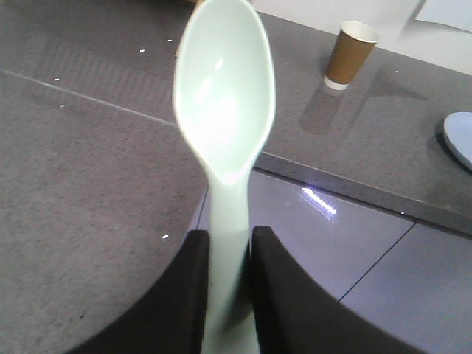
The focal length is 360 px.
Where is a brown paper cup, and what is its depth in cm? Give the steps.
Location: (358, 38)
Endpoints: (333, 51), (364, 61)
Size in the image = √((364 - 333)² + (61 - 51)²) = 33 px
True size ≈ 7.1 cm
Depth = focal length × true size / size in the image = 360 × 7.1 / 33 = 77.5 cm
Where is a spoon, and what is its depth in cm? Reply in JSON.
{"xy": [223, 79], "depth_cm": 14.6}
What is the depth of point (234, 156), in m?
0.131
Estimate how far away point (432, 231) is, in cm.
72.0
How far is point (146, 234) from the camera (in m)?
0.489
